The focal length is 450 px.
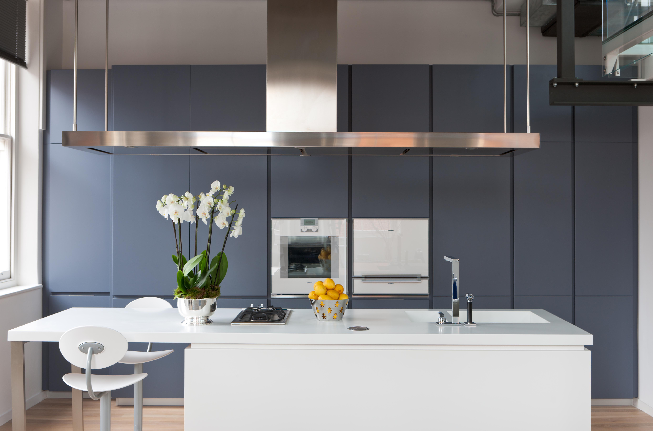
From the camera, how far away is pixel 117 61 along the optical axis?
13.6ft

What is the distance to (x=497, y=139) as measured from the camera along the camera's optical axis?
8.34 feet

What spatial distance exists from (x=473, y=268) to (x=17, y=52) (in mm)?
3997

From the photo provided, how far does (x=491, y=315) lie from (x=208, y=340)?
171 cm

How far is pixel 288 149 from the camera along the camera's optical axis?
275cm

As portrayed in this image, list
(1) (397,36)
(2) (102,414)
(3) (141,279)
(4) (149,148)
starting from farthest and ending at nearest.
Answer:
(1) (397,36)
(3) (141,279)
(4) (149,148)
(2) (102,414)

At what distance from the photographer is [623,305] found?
3562 mm

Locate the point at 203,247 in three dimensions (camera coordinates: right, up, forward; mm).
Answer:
(-971, -253, 3508)

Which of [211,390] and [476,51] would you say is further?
[476,51]

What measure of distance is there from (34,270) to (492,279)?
369 cm

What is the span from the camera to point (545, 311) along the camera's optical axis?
2.87 metres

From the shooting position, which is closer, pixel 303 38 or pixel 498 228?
pixel 303 38

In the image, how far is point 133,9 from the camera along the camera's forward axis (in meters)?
4.15

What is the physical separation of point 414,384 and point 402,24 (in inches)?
129

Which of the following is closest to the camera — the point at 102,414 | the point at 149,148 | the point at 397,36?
the point at 102,414

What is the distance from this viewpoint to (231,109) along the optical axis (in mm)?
3564

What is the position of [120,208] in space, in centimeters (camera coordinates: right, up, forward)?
(-165, 5, 356)

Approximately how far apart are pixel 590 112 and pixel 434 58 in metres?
1.41

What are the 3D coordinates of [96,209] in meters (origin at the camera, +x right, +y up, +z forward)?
(-1.89, 0.05, 3.66)

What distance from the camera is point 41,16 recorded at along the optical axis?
371 centimetres

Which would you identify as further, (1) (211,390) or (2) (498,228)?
(2) (498,228)

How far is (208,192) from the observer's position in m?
2.96

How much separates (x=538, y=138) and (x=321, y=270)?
1846 mm
